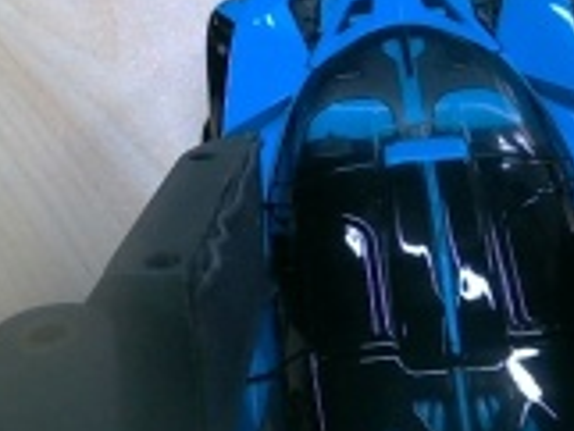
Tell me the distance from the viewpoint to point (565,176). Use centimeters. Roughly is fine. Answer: 9
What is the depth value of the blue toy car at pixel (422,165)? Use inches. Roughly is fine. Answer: 3
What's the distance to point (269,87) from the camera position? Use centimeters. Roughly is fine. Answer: 11
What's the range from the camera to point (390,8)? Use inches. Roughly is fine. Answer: 5
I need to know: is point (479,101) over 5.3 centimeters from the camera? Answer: yes
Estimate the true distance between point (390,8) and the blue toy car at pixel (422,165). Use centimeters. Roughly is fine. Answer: 4
